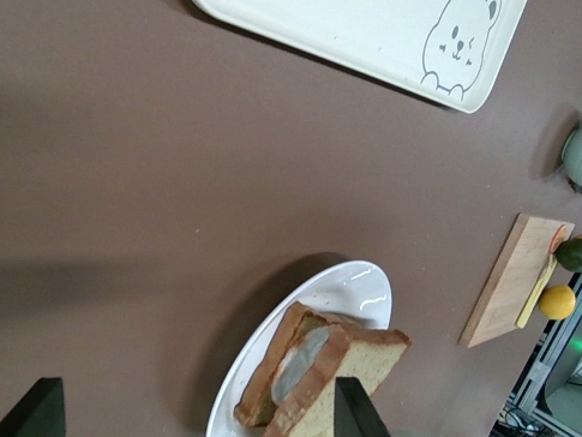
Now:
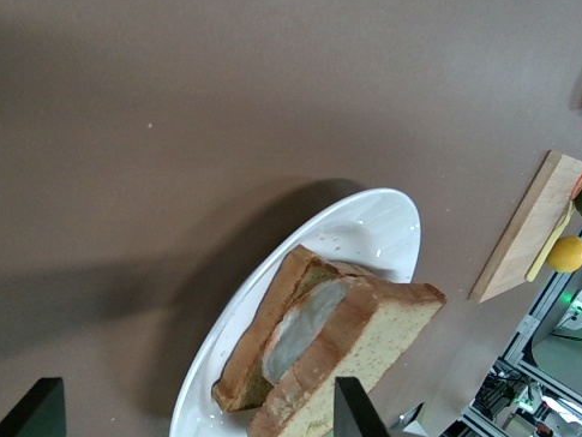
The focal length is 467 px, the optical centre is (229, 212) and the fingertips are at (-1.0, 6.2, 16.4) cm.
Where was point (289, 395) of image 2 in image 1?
[290, 411]
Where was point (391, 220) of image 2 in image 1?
[367, 281]
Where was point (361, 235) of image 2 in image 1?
[345, 293]
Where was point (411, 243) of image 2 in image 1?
[384, 298]
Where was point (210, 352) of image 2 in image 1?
[233, 381]
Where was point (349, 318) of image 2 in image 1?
[331, 354]
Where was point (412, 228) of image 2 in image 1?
[383, 287]
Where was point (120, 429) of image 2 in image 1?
out of view
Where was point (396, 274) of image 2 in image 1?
[376, 322]
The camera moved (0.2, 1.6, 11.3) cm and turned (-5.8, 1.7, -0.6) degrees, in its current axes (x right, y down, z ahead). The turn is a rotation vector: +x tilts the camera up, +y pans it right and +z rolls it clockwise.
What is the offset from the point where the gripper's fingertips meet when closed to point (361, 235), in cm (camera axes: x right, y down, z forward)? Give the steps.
In image 1: (345, 293)
Lens distortion: small
With the camera's turn undone = (345, 293) rotated by (5.8, -1.7, 0.6) degrees = (328, 246)
Shift in x = 328 − 361 = -33 px
Pixels from centre = 328 − 229 = 99 px
Depth = (focal length × move right − pixels from centre × move ahead) / shift = (467 × 0.2 − 99 × 11.3) / (-33) = (93.4 − 1118.7) / (-33) = -1025.3 / (-33) = 31.1 cm
Right of the camera = (x − centre x) × depth / focal length = (361 − 229) × 31.1 / 467 = 8.8 cm
Down from the camera = (y − centre y) × depth / focal length = (235 − 212) × 31.1 / 467 = 1.5 cm
Offset = (right, down, depth) − fingertips = (8.8, 1.5, 31.1) − (-1.0, 6.2, 16.4) = (9.8, -4.7, 14.7) cm
Between the fingers? no
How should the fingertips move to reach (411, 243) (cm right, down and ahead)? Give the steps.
In image 1: (384, 298)
Lens distortion: small
With the camera's turn undone = (384, 298) rotated by (5.8, -1.7, 0.6) degrees = (366, 251)
Shift in x = 366 − 411 = -45 px
Pixels from centre = 366 − 229 = 137 px
Depth = (focal length × move right − pixels from centre × move ahead) / shift = (467 × 0.2 − 137 × 11.3) / (-45) = (93.4 − 1548.1) / (-45) = -1454.7 / (-45) = 32.3 cm
Right of the camera = (x − centre x) × depth / focal length = (411 − 229) × 32.3 / 467 = 12.6 cm
Down from the camera = (y − centre y) × depth / focal length = (243 − 212) × 32.3 / 467 = 2.1 cm
Offset = (right, down, depth) − fingertips = (12.6, 2.1, 32.3) − (-1.0, 6.2, 16.4) = (13.6, -4.1, 15.9) cm
Between the fingers? no
